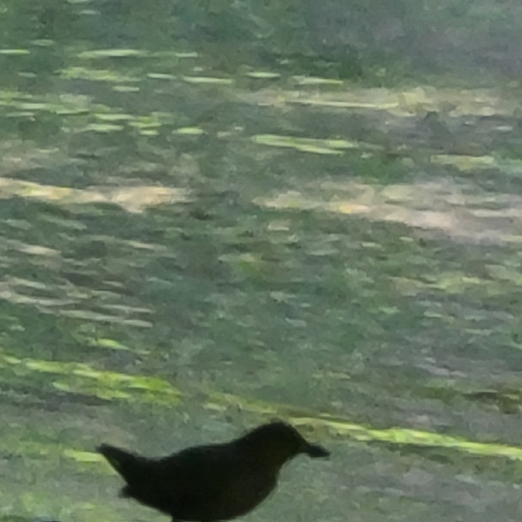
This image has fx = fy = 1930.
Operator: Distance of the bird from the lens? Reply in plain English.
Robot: The depth of the bird is 1.47 m.
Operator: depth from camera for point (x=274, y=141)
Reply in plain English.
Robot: Point (x=274, y=141) has a depth from the camera of 1.43 m.
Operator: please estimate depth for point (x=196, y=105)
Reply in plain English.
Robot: In this image, the depth of point (x=196, y=105) is roughly 1.44 m.
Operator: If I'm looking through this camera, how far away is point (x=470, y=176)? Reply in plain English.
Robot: The depth at point (x=470, y=176) is 1.40 m.
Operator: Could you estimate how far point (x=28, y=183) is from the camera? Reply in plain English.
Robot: The z-distance from the camera to point (x=28, y=183) is 1.51 m.
